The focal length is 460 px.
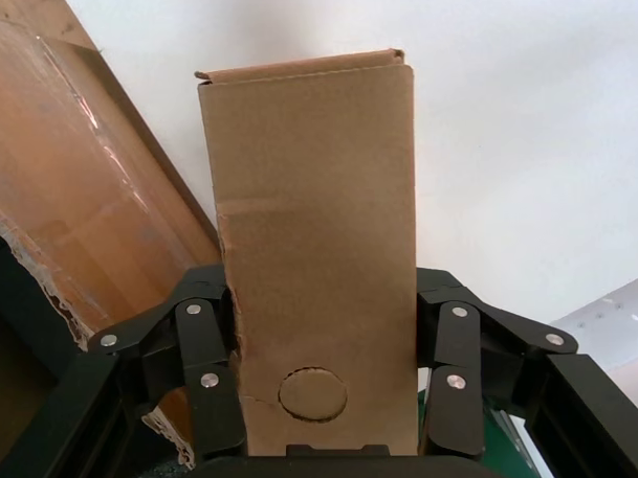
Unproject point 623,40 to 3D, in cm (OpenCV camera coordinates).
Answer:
(23.0, -15.2, 36.9)

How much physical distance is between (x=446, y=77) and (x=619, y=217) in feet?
0.674

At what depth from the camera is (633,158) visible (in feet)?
1.325

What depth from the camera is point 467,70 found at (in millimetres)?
359

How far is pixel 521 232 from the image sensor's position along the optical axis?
16.23 inches

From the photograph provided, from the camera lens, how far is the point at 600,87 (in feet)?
1.243

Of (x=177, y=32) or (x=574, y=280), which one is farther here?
(x=574, y=280)

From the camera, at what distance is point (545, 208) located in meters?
0.408

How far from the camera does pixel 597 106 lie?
38.4 centimetres

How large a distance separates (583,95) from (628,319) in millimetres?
756

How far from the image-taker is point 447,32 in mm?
350

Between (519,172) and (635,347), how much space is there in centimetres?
80.2

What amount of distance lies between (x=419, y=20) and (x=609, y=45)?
149mm

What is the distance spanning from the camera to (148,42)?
1.047 feet

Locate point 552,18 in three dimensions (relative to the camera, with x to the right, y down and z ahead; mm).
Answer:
(173, -165, 357)

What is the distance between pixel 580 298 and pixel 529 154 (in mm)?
156

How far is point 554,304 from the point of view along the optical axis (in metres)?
0.445

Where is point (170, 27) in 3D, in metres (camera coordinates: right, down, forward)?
(-0.107, -0.153, 0.319)

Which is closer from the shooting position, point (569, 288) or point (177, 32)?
point (177, 32)

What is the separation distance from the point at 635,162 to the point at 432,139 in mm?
178
